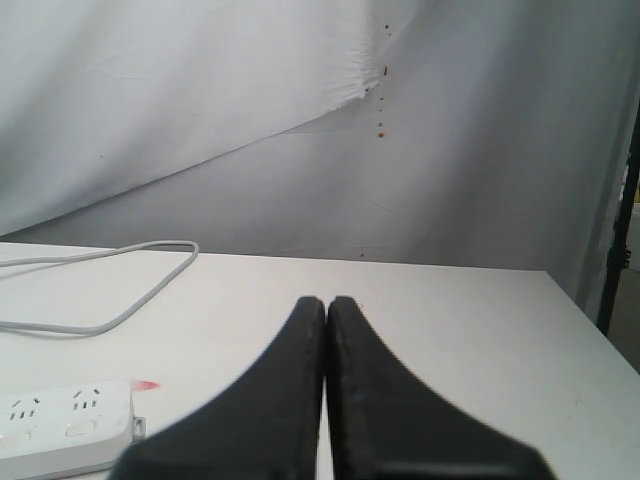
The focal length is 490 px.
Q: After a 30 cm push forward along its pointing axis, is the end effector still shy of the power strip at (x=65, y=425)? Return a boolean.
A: False
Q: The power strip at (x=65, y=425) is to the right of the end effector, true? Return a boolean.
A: False
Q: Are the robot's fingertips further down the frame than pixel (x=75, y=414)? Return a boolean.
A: False
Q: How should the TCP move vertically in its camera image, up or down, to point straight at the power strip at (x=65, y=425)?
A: down
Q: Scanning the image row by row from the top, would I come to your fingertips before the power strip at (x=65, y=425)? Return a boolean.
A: True
